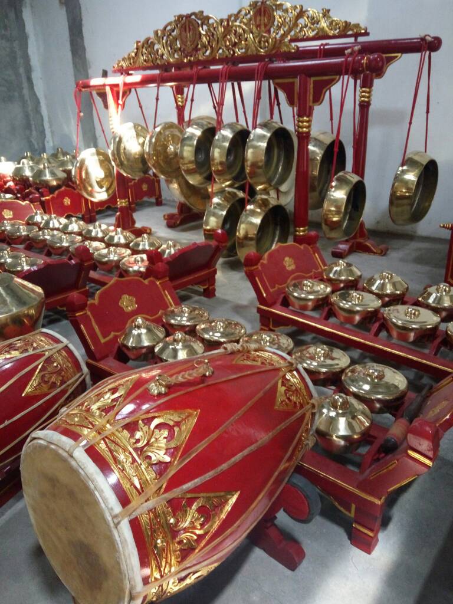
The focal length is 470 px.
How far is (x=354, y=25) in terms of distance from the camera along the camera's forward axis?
9.02ft

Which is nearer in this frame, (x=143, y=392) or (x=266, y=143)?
(x=143, y=392)

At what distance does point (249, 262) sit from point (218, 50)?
4.35 ft

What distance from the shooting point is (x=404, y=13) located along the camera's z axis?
9.91ft

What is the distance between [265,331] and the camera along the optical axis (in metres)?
1.46

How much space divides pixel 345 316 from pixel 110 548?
1.15 meters

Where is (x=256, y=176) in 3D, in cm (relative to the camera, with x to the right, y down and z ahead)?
(15, -61, 225)

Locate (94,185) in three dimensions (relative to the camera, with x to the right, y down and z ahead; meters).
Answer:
(-0.85, -0.75, 2.99)

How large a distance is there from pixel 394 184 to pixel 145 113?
326 cm

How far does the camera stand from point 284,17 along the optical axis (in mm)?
2254

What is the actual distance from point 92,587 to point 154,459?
8.8 inches

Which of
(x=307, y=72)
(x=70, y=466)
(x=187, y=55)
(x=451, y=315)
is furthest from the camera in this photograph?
(x=187, y=55)

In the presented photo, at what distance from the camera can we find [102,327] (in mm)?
1507

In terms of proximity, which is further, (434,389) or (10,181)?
(10,181)

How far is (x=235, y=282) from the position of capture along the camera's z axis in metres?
2.58

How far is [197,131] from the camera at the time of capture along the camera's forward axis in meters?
2.53

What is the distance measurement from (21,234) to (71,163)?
5.47 ft

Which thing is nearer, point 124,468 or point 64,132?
point 124,468

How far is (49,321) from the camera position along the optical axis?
220 centimetres

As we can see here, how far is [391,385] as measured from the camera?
1185mm

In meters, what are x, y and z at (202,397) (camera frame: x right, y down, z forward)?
(-0.04, 0.17, 0.82)

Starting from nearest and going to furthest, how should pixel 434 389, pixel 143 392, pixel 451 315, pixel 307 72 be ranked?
pixel 143 392
pixel 434 389
pixel 451 315
pixel 307 72

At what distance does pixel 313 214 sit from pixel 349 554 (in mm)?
3181
